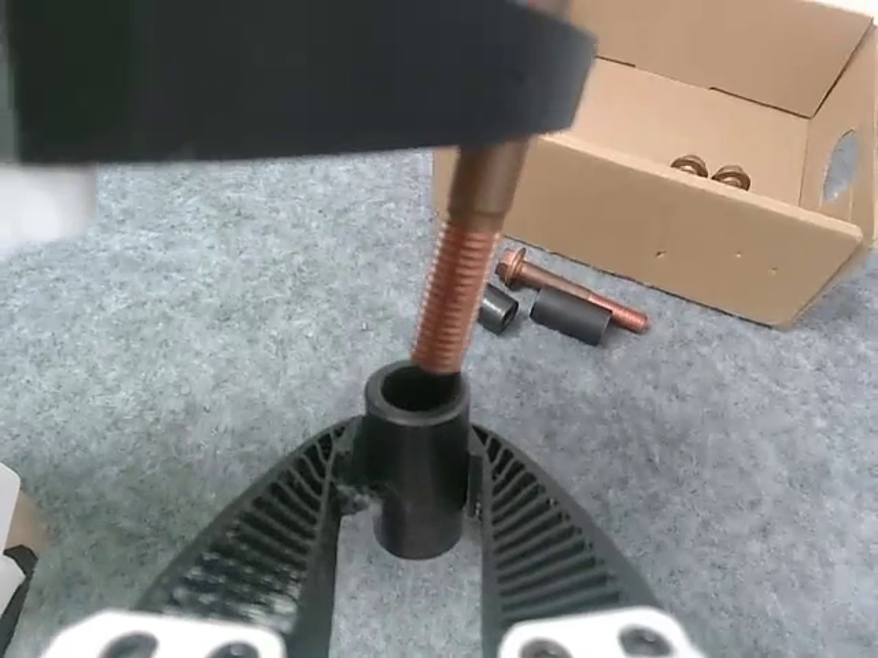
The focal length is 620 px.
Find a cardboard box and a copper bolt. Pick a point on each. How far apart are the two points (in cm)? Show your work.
Cardboard box: at (757, 85), depth ≈ 39.0 cm
Copper bolt: at (736, 174), depth ≈ 33.5 cm
Gap across the image ≈ 8.0 cm
Depth gap = 39.0 - 33.5 = 5.5 cm
Total distance = √(gap across the image² + depth gap²) = √(8.0² + 5.5²) = 9.7 cm
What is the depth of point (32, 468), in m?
0.239
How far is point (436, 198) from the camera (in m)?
0.322
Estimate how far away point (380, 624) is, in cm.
21.8
